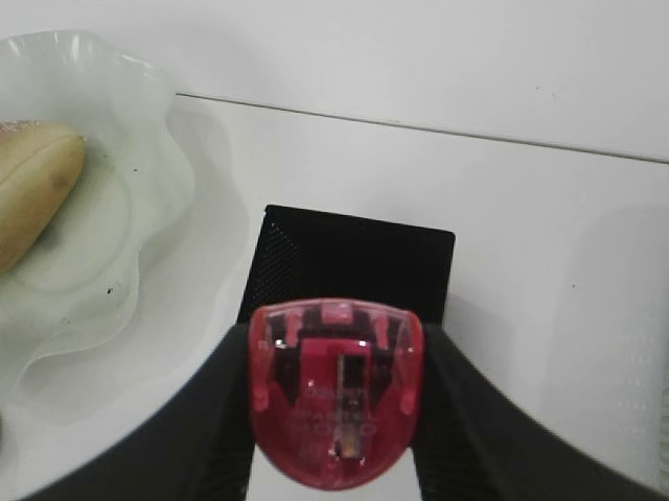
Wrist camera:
From the viewpoint of this photo, point column 483, row 349 is 10.5 in away.
The depth of point column 245, row 271 is 12.0 in.
Measured from the camera, point column 155, row 217 is 12.7 in away.
Compared with point column 602, row 479, point column 69, row 398 is farther from the lens by 9.3 in.
Measured from the camera, point column 208, row 266 is 12.2 in away.
Looking through the camera, point column 527, row 52 is about 12.3 in away.
The direct distance between point column 483, row 349 and point column 155, row 217 works out to 8.3 in.
